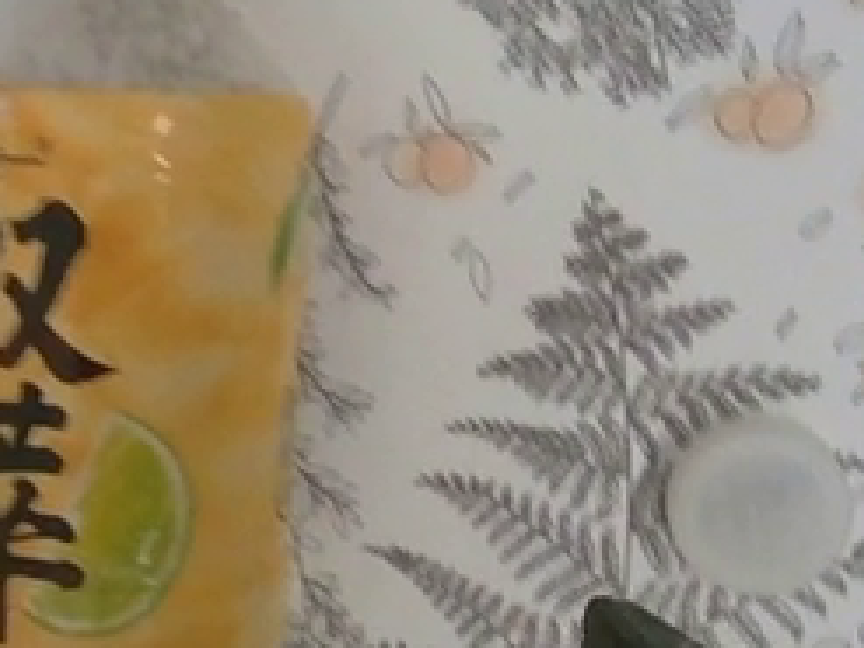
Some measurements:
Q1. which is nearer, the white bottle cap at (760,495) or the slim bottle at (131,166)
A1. The slim bottle.

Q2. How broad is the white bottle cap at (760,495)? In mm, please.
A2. 33 millimeters.

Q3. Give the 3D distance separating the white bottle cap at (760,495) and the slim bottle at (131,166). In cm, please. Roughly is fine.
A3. 14 centimeters.

